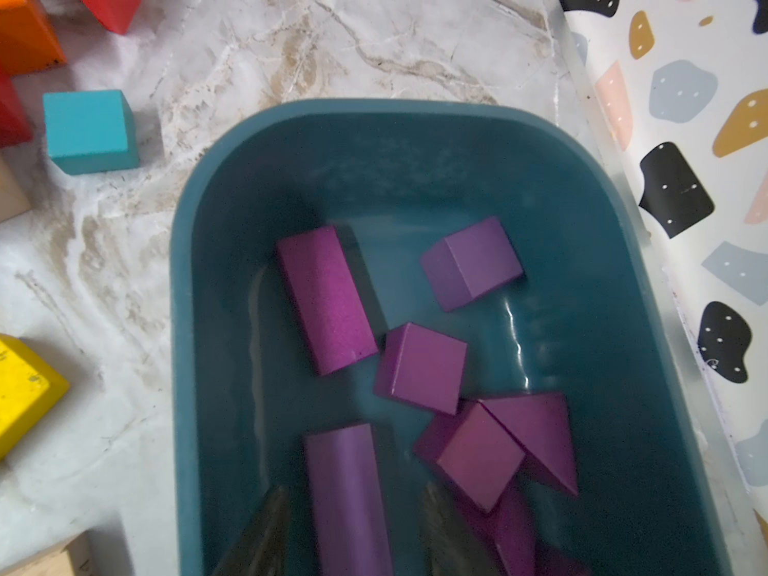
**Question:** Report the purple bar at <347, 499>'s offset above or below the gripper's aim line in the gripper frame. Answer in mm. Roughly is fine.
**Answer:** 37 millimetres down

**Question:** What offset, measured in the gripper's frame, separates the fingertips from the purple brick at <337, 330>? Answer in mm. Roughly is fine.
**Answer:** 9 millimetres left, 12 millimetres up, 66 millimetres forward

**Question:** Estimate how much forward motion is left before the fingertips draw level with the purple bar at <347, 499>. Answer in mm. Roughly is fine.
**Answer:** 27 millimetres

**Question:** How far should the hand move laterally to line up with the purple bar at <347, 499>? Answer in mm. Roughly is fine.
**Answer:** 4 millimetres left

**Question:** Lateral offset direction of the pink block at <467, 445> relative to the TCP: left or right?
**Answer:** right

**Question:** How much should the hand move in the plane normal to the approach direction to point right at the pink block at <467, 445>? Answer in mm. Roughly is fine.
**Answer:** 44 millimetres right, 20 millimetres down

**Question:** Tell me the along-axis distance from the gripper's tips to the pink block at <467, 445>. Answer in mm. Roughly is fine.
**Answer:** 38 millimetres

